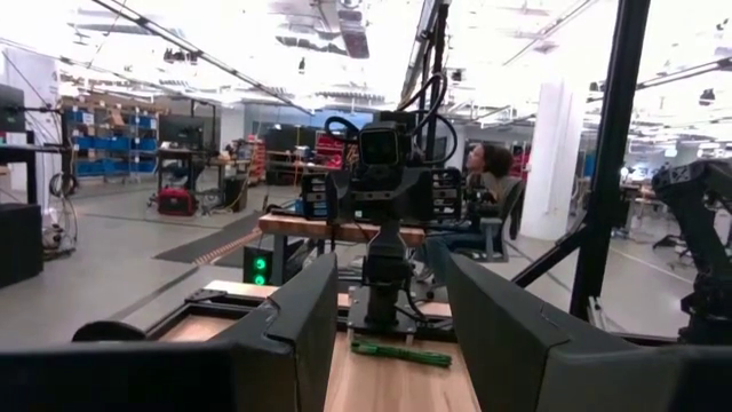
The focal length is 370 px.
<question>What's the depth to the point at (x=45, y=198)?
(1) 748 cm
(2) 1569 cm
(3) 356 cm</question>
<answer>(3)</answer>
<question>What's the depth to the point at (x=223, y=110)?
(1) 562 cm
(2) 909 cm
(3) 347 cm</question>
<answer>(1)</answer>
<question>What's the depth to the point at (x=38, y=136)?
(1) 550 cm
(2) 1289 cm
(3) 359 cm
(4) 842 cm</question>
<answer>(3)</answer>
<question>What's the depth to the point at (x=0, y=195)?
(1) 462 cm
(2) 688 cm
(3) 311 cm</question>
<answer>(3)</answer>
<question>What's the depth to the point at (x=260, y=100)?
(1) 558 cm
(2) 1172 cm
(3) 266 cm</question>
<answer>(1)</answer>
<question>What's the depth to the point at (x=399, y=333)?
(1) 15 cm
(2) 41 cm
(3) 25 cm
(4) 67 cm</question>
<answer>(4)</answer>
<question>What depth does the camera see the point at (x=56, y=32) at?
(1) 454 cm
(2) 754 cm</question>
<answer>(1)</answer>
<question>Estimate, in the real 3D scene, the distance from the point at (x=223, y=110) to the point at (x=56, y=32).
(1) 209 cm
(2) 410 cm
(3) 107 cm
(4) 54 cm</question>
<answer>(1)</answer>
